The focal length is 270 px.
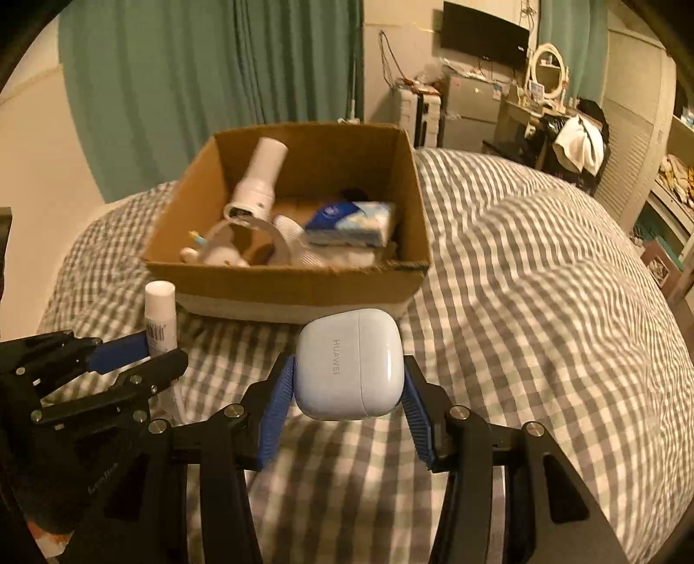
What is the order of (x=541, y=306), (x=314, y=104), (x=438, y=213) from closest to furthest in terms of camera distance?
1. (x=541, y=306)
2. (x=438, y=213)
3. (x=314, y=104)

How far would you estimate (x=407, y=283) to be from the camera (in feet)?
0.60

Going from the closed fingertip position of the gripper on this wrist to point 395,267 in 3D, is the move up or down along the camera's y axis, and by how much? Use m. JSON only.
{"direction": "up", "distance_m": 0.052}

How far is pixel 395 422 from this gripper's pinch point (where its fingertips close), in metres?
0.07

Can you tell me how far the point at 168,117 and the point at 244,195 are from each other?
1.23 metres

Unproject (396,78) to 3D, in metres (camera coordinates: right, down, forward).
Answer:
(0.376, -1.622, 1.545)

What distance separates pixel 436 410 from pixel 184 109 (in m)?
1.60

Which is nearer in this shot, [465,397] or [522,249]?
[465,397]

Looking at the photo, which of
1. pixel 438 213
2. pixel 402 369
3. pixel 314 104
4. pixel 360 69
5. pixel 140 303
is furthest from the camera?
pixel 314 104

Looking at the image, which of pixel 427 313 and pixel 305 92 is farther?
pixel 305 92

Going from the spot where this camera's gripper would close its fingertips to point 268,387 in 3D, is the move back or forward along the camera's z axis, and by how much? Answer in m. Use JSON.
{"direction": "back", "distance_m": 0.042}

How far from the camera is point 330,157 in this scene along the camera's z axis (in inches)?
11.39

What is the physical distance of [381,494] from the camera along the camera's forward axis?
110mm

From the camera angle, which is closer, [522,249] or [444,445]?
[444,445]

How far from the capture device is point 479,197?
0.34 m

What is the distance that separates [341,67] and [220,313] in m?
2.20

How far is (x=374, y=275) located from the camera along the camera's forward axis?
17.5 centimetres

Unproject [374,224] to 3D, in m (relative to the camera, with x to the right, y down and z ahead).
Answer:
(0.023, -0.054, 0.212)

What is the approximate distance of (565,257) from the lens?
239 millimetres

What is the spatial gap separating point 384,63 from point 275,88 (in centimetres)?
88.1

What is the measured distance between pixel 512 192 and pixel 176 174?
1376 mm

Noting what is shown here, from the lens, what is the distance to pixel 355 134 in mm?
261

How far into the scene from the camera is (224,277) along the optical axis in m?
0.17

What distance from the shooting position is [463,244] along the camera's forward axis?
27.5 cm

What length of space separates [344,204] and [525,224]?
21.7 cm

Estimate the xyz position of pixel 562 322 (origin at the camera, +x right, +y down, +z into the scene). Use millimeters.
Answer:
(173, 25, 162)

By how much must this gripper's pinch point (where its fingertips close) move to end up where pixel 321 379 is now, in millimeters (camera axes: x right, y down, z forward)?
(-11, -1, -28)
